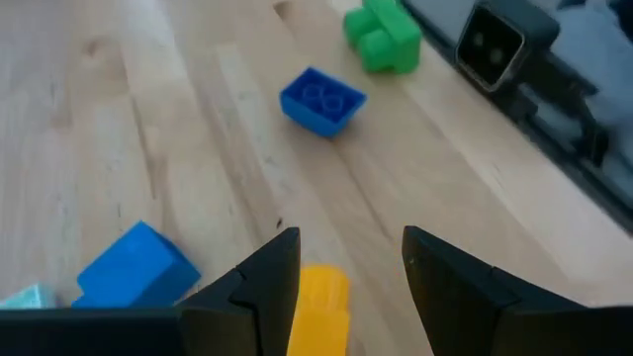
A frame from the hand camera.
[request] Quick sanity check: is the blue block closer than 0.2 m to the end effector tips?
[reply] Yes
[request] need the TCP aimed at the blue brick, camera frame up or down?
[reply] Up
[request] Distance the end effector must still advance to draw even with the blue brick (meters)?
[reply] Roughly 0.113 m
